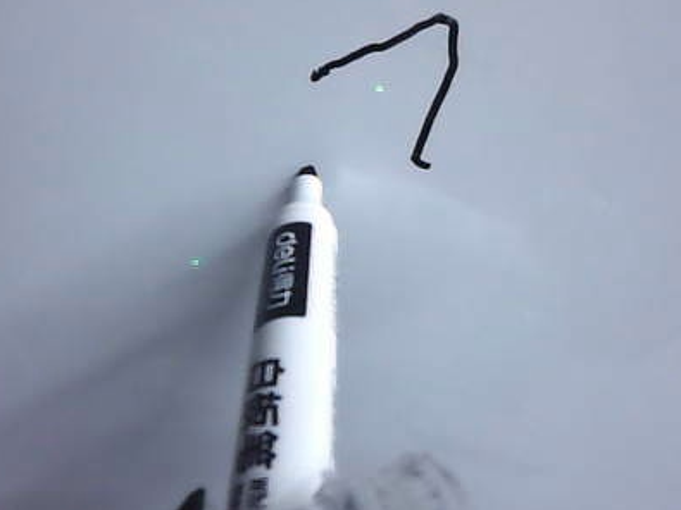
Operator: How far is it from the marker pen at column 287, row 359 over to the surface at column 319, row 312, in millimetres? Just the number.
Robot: 14
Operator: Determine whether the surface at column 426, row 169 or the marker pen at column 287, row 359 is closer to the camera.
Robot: marker pen at column 287, row 359
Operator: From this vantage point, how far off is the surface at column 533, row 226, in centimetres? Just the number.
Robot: 16.6
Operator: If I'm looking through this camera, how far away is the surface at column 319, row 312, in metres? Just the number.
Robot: 0.135
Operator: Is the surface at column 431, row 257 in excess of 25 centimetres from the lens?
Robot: Nope.
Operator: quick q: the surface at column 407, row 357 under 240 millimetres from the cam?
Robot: Yep.
